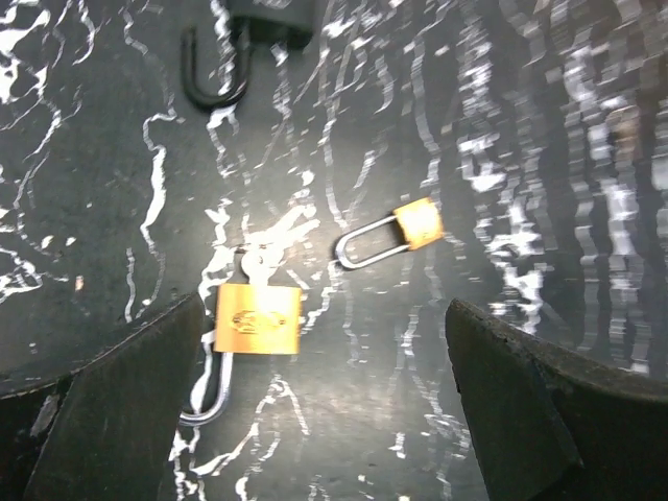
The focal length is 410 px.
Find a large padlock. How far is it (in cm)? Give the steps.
Location: (272, 21)
Endpoints: (231, 24), (314, 24)
Size in the image = 314 - 231 = 83 px
Real size: about 5.2 cm
Distance = focal length * real size / size in the image = 410 * 5.2 / 83 = 25.7 cm
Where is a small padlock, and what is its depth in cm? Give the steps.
Location: (419, 218)
Endpoints: (337, 256), (439, 215)
Size in the image = sqrt((439 - 337)^2 + (256 - 215)^2) = 110 px
Real size: about 7.5 cm
Distance = focal length * real size / size in the image = 410 * 7.5 / 110 = 28.0 cm
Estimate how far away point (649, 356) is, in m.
0.33
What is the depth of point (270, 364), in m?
0.25
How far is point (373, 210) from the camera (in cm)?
27.7
